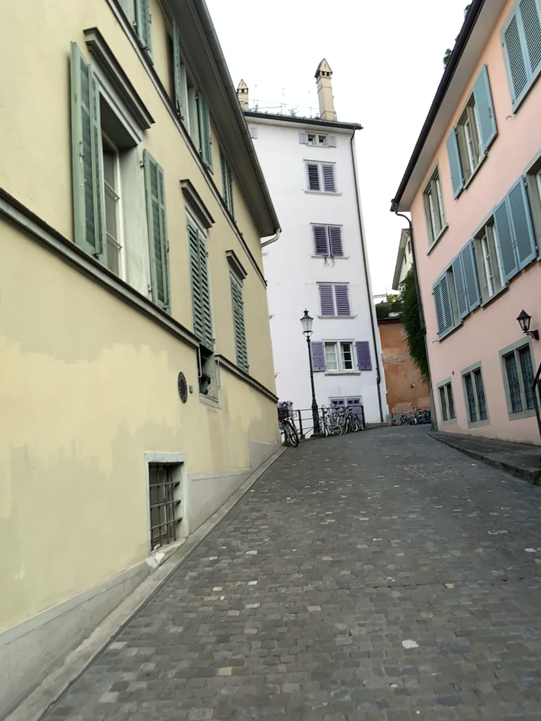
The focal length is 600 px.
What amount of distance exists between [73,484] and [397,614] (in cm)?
221

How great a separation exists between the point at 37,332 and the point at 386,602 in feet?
9.30

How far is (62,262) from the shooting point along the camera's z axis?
4031 mm

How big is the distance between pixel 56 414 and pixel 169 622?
153 cm

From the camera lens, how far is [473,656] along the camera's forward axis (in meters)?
3.24

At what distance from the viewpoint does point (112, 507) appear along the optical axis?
4.43m

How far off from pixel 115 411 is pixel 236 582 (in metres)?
1.61

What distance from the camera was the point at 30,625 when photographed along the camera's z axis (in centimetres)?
315

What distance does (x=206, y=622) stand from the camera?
12.7ft

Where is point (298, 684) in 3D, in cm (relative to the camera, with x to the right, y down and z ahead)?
(14, 165, 305)

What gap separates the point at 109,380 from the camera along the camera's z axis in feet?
15.0

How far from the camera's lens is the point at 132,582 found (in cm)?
453

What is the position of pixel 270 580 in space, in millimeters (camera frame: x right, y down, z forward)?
(-8, 1702, 4621)

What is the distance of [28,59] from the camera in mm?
3959

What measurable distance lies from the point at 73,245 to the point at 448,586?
358 centimetres

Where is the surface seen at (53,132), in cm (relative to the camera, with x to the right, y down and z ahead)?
(-151, -156, 416)

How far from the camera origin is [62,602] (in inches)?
136
